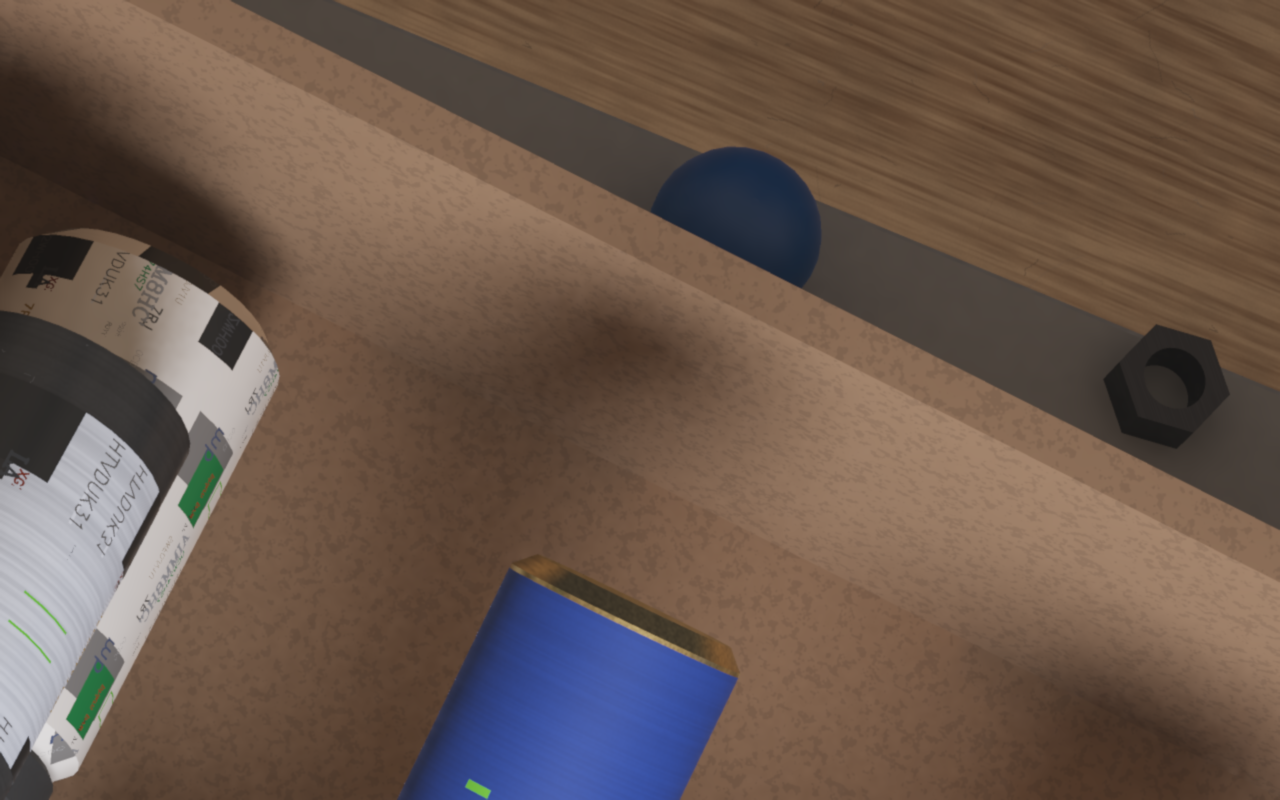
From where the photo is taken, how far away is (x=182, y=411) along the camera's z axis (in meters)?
0.972

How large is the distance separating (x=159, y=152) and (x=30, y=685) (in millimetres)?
169

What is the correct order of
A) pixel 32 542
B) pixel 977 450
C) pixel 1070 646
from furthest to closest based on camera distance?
pixel 1070 646 → pixel 977 450 → pixel 32 542

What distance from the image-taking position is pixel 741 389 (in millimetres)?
986

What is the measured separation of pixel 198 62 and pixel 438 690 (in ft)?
0.556

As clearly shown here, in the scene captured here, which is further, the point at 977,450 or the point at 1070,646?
the point at 1070,646

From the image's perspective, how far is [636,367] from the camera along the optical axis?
1.000 m

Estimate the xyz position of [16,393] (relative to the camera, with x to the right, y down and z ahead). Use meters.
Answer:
(-0.130, -0.001, 0.897)

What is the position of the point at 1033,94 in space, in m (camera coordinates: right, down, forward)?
(0.181, -0.141, 1.992)

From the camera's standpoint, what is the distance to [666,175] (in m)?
1.088

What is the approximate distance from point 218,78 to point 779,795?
0.736 feet

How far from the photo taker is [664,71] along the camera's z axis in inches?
77.03

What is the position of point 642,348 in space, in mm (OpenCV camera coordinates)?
(1, -12, 989)

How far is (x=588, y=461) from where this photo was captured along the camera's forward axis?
1.056 metres

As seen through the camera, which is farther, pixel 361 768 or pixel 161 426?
pixel 361 768

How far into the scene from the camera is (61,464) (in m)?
0.894

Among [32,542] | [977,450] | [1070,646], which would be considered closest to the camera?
[32,542]

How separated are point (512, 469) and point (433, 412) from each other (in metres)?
0.024

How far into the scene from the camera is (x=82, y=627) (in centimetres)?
89.9

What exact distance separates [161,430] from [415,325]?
13.1 cm

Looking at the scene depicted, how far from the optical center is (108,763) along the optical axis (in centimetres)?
100.7

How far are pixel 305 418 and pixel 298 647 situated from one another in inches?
2.26
